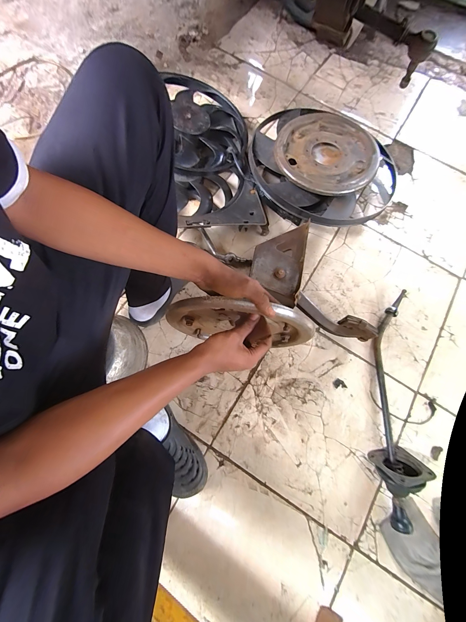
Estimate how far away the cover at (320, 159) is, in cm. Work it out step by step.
Opposite edges: (273, 154), (380, 154)
Actual size ~ 32.1 cm
Apparent size = 380 - 273 = 107 px
Focal length ~ 240 px
Depth = focal length * actual size / apparent size = 240 * 32.1 / 107 = 72.0 cm
